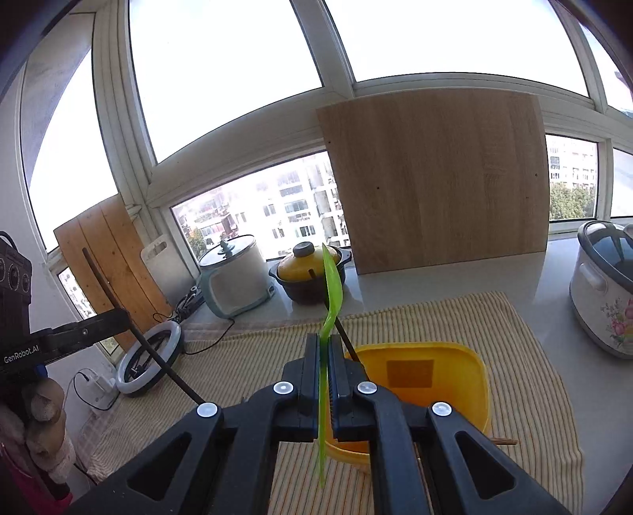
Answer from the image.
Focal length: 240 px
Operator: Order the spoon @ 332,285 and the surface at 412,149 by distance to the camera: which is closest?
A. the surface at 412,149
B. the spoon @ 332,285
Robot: B
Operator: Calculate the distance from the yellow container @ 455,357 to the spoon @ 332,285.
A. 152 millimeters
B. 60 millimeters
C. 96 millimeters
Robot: A
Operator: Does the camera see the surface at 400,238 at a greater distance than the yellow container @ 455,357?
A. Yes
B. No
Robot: A
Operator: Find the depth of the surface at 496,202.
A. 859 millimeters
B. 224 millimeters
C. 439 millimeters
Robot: C
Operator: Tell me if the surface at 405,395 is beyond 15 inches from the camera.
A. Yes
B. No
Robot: B
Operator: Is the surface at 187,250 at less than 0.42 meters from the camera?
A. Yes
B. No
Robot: B
